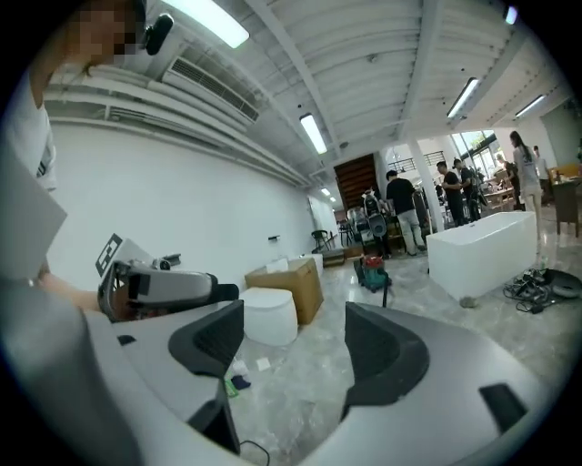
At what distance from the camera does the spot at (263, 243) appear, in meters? 2.391
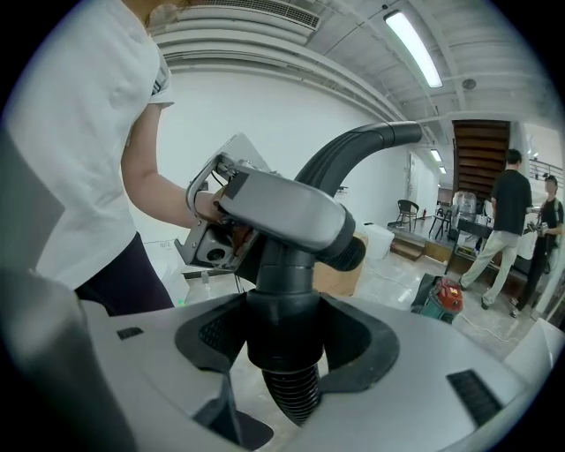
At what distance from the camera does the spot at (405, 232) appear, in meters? 2.375
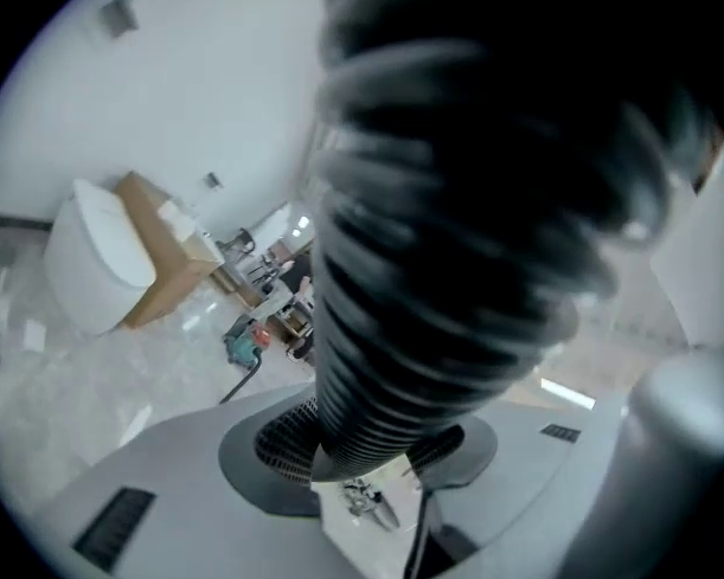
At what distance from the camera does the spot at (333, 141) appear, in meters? 2.004
